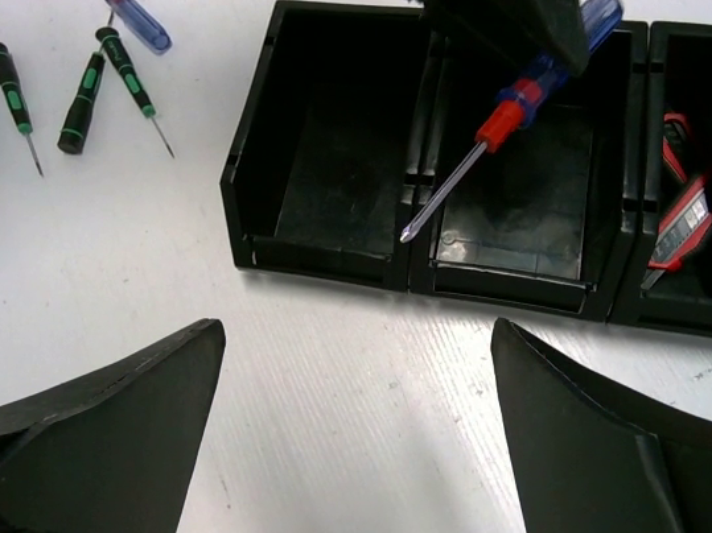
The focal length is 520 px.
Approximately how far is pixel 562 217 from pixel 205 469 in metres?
0.299

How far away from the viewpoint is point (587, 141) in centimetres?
37.1

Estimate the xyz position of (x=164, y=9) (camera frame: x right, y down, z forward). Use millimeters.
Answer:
(-175, -235, 481)

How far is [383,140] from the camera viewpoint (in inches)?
15.68

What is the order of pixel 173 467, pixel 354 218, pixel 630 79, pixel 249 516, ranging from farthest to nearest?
pixel 354 218 → pixel 249 516 → pixel 630 79 → pixel 173 467

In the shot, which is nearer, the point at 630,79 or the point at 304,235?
the point at 630,79

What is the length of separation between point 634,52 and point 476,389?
0.228 m

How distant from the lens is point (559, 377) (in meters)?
0.097

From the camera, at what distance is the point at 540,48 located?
9.92 inches

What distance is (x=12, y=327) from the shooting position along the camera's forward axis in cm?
40.6

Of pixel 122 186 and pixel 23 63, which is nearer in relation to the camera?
pixel 122 186

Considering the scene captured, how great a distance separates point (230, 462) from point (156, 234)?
0.602ft

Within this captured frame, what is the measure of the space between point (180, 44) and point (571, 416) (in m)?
0.478

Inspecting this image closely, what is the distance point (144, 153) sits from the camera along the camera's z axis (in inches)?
17.13

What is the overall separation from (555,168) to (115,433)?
0.349 m

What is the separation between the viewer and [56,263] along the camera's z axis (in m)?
0.417

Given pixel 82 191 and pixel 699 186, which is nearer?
pixel 699 186

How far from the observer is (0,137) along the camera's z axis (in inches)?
18.38

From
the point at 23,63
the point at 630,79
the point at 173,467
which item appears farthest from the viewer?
the point at 23,63

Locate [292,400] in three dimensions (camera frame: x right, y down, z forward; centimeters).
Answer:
(-4.3, 9.1, 35.2)

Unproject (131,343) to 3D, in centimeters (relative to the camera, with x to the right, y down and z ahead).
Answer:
(-16.5, 5.7, 38.5)

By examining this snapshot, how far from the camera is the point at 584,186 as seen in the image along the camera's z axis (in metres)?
0.360

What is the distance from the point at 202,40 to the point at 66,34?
13.8 cm
